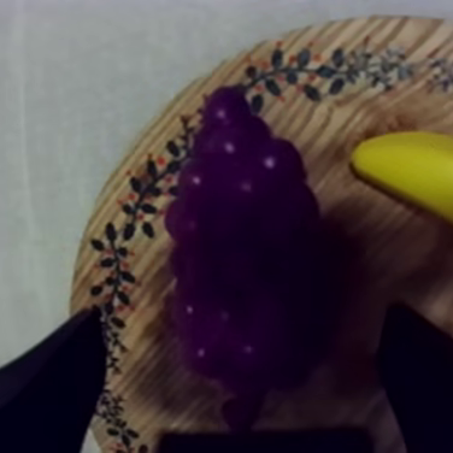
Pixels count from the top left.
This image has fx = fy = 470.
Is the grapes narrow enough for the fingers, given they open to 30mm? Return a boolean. false
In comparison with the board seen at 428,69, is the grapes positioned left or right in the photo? left
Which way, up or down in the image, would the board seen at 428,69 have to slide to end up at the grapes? down
